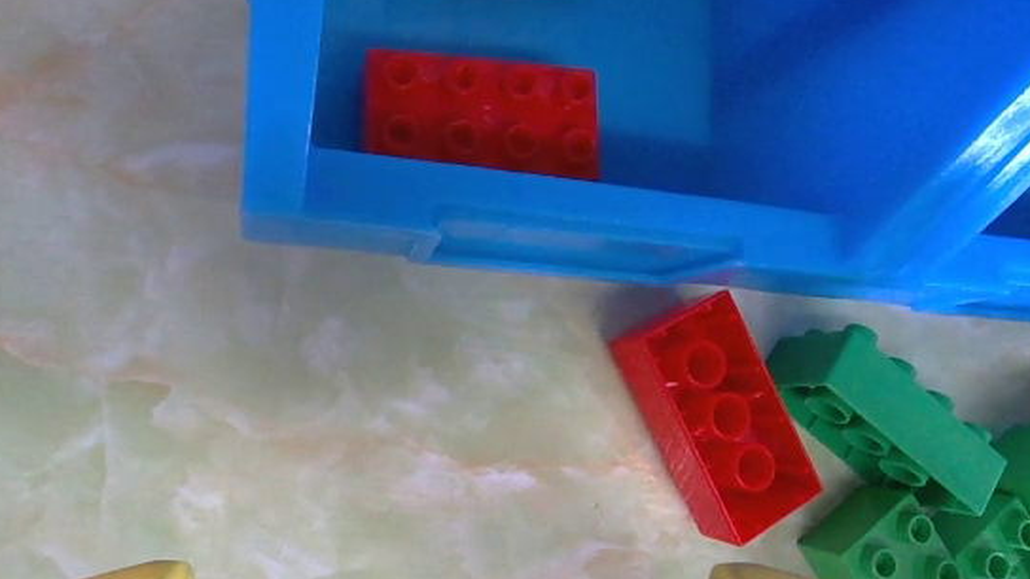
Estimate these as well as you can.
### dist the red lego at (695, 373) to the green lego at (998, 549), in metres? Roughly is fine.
The distance is about 0.11 metres.

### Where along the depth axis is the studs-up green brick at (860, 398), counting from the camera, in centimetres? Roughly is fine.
Estimated at 20 centimetres.

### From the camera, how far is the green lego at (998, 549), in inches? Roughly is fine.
About 9 inches from the camera.

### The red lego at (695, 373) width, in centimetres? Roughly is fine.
Best guess: 4 centimetres.

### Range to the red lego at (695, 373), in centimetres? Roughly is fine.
It's about 21 centimetres away.

